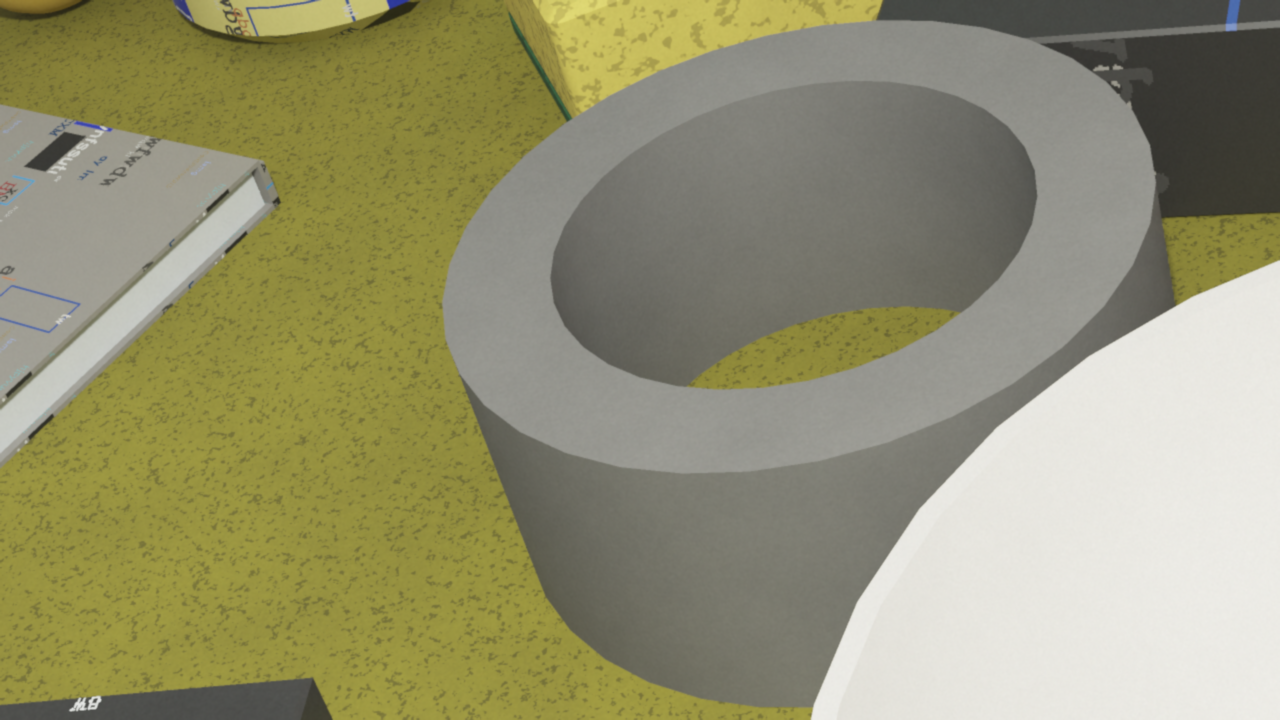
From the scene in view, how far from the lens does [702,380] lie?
1.476ft

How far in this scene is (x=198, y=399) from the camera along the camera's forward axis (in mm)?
483

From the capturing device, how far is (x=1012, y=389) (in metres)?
0.355

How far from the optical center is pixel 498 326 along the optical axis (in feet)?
1.296

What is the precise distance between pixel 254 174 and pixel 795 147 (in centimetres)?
13.8

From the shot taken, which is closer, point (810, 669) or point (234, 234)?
point (810, 669)

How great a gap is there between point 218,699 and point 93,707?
0.73 inches

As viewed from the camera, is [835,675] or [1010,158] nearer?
[835,675]

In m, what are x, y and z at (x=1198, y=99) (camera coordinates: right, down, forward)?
(0.094, -0.044, 0.433)

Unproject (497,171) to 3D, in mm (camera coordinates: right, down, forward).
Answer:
(-29, -38, 517)

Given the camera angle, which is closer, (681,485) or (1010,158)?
(681,485)

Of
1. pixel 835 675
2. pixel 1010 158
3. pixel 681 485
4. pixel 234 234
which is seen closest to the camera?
pixel 835 675

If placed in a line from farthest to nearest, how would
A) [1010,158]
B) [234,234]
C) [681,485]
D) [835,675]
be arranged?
[234,234]
[1010,158]
[681,485]
[835,675]

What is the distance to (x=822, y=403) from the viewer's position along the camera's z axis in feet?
1.187

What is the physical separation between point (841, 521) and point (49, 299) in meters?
0.203

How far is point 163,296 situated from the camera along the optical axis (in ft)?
1.674

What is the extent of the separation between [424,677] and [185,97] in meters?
0.206

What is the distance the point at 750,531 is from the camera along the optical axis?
0.362 metres

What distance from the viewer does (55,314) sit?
1.628 ft

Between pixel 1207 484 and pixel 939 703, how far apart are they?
0.172 feet

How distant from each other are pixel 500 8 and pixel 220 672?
0.644 feet

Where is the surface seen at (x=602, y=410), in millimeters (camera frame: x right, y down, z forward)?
(-5, 7, 373)

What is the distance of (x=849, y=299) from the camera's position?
17.82 inches
